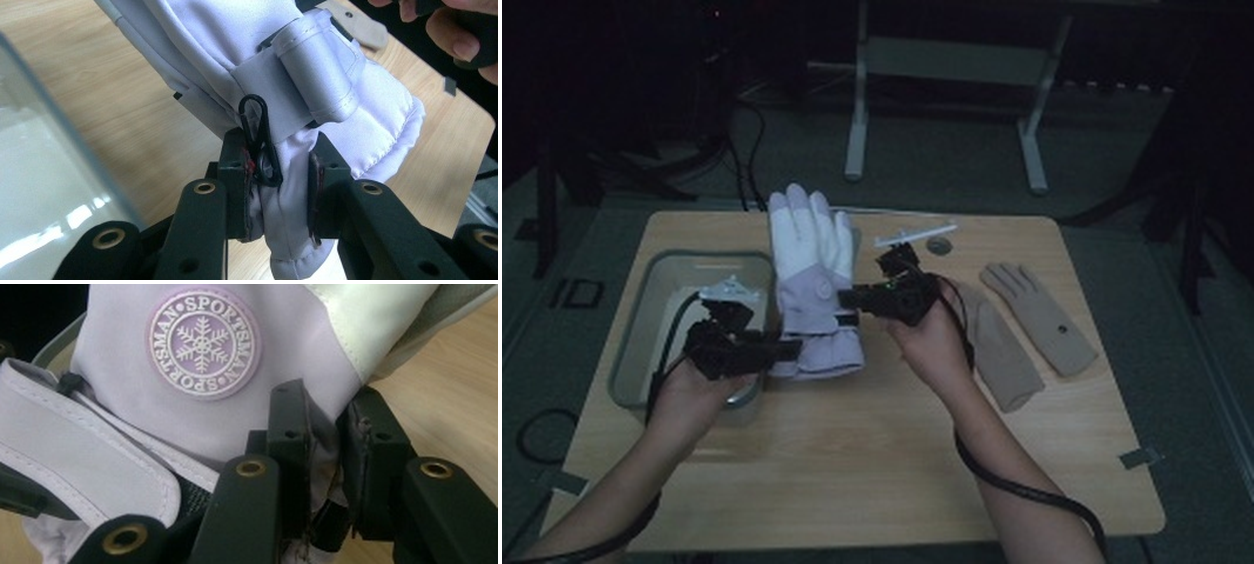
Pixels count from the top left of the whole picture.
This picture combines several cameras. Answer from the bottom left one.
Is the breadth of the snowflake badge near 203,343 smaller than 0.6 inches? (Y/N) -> N.
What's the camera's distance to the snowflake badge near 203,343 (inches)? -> The depth is 4 inches.
